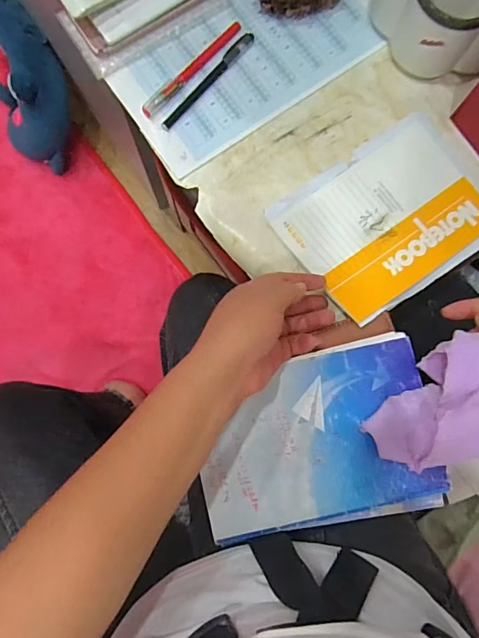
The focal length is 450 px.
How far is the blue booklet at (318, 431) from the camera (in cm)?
39.9
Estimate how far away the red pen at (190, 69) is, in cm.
47.9
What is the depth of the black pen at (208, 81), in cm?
48.0
